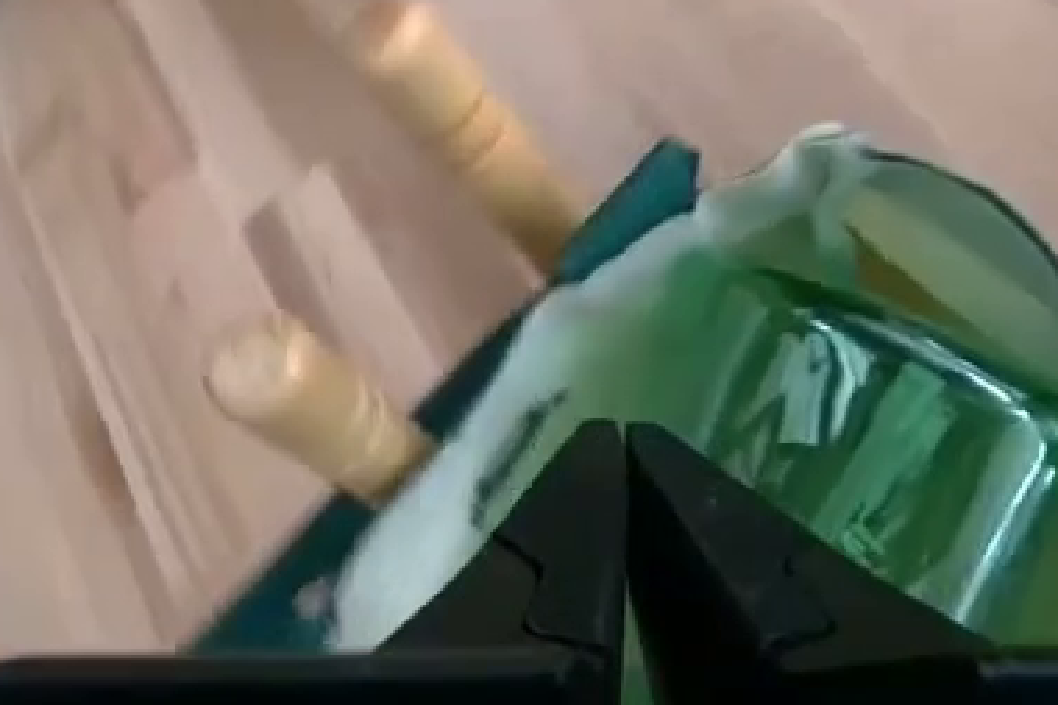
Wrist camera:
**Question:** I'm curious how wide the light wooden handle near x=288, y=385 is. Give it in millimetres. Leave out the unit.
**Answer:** 16

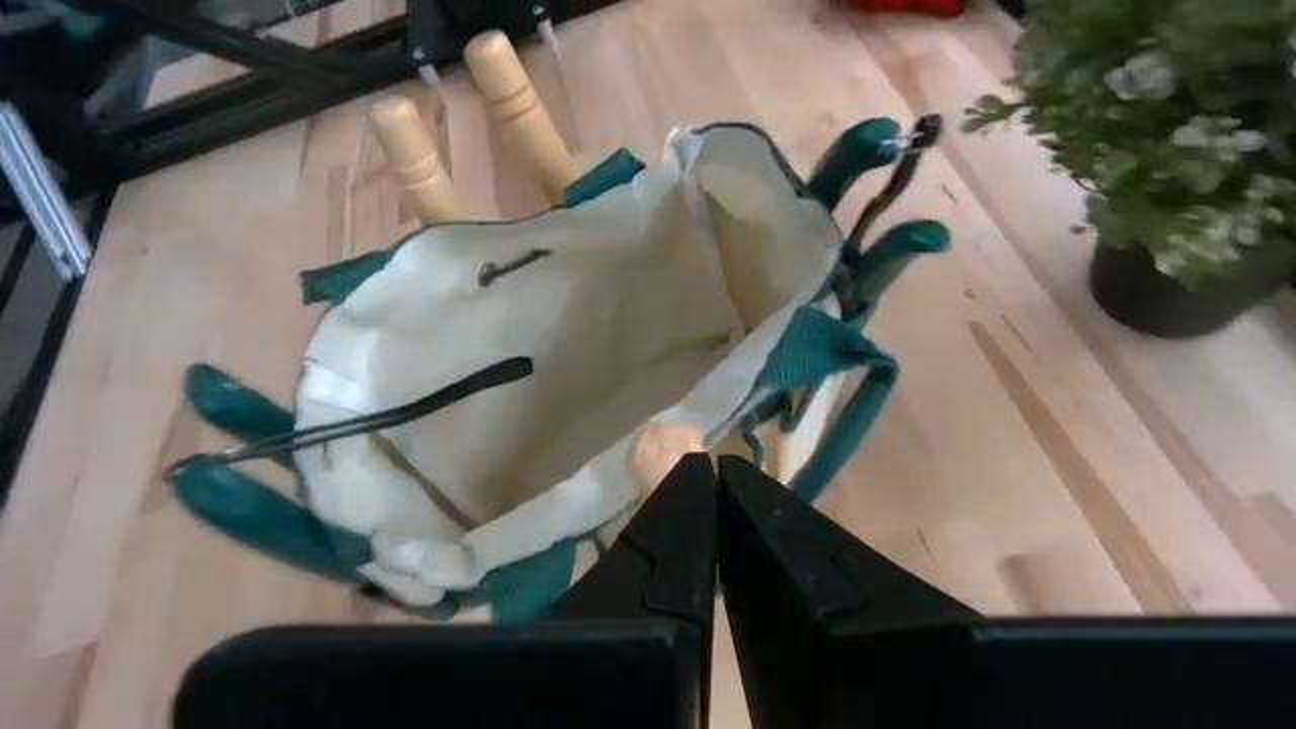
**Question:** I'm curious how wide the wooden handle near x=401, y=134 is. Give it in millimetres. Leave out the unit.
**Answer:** 17

